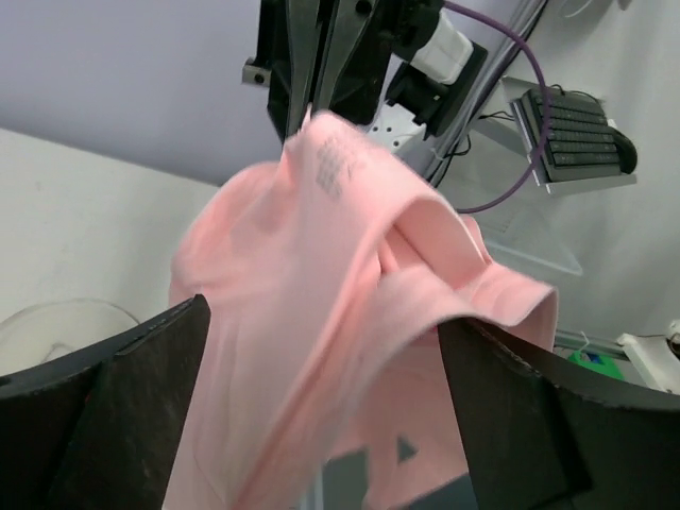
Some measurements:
Q1. What's the camera's distance to the bra at pixel column 340, row 287? Measure in mm. No need to be exact. Just the number.
A1. 112

Q2. Tell me which of point column 99, row 108 and point column 335, row 23 is more distant from the lens.
A2. point column 99, row 108

Q3. Depth reading at point column 607, row 238? Measure in mm. No need to be exact. Just the number.
A3. 1172

Q4. Give me the range from the camera to point column 661, row 369. Measure in mm. No need to be exact. Just the number.
A4. 792

Q5. What's the range from the camera to point column 626, row 125? Measure in mm. No need to be exact. Just the number.
A5. 907

Q6. Judging by depth only, is point column 334, row 143 nearer to the viewer than point column 99, row 401? Yes or no?
A6. No.

Q7. dist the bra at pixel column 340, row 287 to point column 99, row 401? Measure in mm. No need to be exact. Just the number.
A7. 60

Q8. Point column 607, row 238 from point column 626, row 125, distance? Measure in mm. No need to be exact. Just the number.
A8. 378

